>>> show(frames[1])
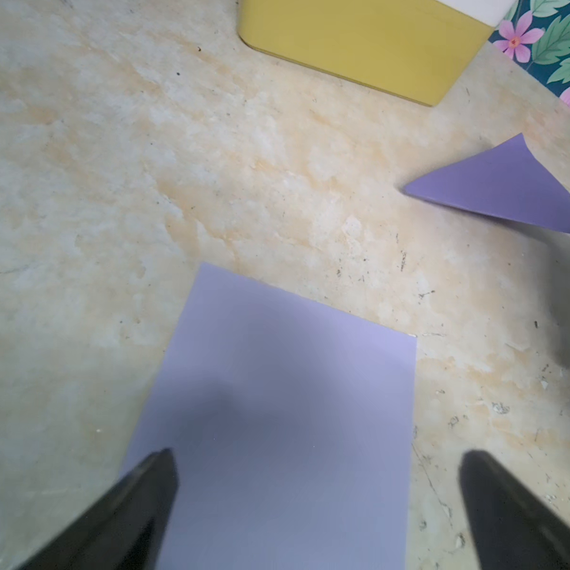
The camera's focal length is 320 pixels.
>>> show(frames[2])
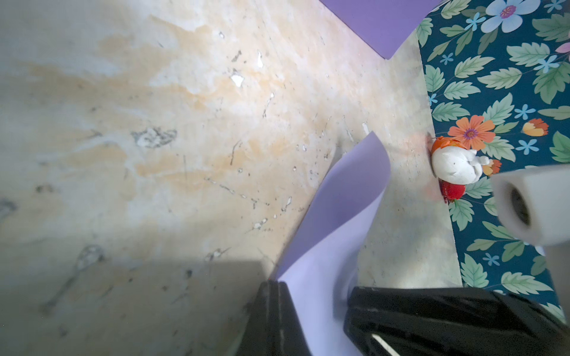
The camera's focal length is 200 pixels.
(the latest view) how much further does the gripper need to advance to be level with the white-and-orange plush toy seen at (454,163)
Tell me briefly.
About 10.6 in along the axis.
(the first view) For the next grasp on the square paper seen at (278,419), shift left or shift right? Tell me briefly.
Going by the photo, left.
